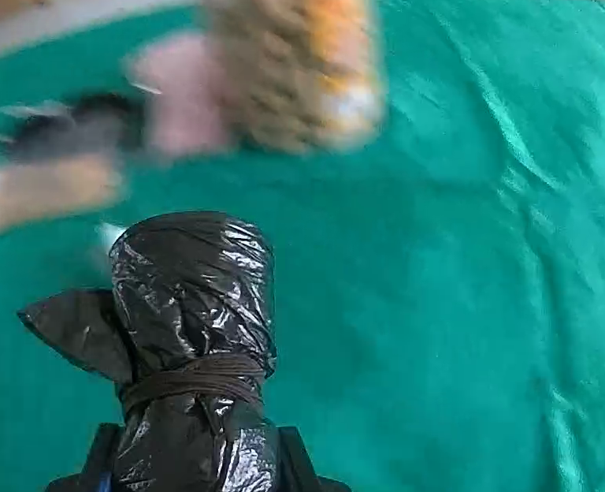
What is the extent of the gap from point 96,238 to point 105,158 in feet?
0.20

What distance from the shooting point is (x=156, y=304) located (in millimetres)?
117

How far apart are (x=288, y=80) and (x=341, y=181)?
7.2 centimetres

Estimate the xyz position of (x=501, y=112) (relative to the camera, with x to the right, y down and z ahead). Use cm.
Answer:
(15.7, -10.5, 34.6)

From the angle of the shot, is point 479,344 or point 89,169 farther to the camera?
point 89,169

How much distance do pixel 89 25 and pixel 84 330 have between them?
0.59m

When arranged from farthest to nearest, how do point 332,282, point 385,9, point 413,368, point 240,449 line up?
1. point 385,9
2. point 332,282
3. point 413,368
4. point 240,449

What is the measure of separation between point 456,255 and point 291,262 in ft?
0.31

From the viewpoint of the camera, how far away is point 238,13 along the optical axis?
252 mm

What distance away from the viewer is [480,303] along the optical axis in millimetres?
247

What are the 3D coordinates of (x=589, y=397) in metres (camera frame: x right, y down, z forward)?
(0.150, 0.068, 0.207)

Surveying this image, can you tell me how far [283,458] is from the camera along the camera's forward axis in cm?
10.0

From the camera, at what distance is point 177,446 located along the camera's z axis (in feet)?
0.30

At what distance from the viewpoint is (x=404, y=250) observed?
0.27m

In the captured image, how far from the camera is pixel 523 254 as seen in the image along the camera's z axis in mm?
264

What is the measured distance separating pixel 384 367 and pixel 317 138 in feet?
0.51

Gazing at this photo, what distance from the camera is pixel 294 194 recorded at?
0.31m

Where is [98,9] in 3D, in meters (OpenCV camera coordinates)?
(-0.922, -1.201, 2.042)

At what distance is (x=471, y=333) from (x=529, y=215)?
9.6 centimetres

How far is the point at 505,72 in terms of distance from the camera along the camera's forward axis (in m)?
0.38

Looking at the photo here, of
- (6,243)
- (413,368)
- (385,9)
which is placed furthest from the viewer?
(385,9)

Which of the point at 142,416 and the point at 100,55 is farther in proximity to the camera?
the point at 100,55

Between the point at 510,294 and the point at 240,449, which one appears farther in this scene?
the point at 510,294
